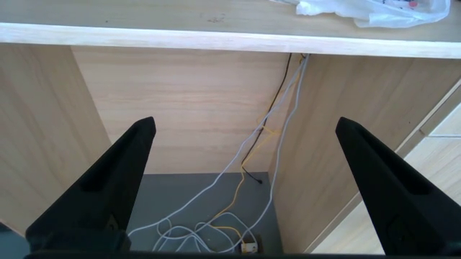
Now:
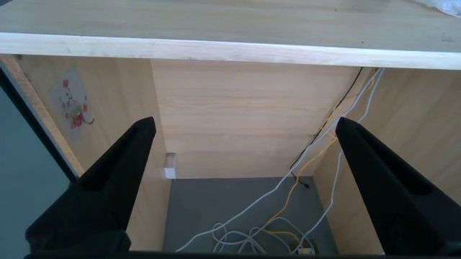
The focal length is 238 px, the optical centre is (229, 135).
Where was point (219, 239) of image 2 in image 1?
[162, 234]
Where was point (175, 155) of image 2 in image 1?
hidden
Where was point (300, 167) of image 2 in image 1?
[252, 163]
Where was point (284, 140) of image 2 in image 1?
[229, 135]
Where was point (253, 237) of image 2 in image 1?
[197, 232]
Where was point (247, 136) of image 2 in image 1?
[190, 130]
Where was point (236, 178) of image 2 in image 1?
[190, 172]
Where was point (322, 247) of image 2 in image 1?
[266, 242]
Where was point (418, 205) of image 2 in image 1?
on the gripper
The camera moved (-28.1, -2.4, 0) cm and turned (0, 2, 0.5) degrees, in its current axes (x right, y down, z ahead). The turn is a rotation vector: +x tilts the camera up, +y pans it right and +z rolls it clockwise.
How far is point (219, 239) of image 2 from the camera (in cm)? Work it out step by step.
In image 1: (162, 234)
Lens distortion: small
Corrected for the turn = (162, 234) rotated by (0, -2, -0.5) degrees = (154, 236)
Disparity in x = 154 - 219 = -65 px
Pixels from centre = 154 - 229 = -75 px
Depth = (focal length * move right - pixels from centre * move ahead) / disparity = (238 * (-28.1) - (-75) * 0) / (-65) = (-6687.8 - 0) / (-65) = -6687.8 / (-65) = 102.9 cm
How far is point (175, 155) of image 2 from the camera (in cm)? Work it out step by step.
In image 1: hidden, so can't triangulate
Depth: about 106.3 cm
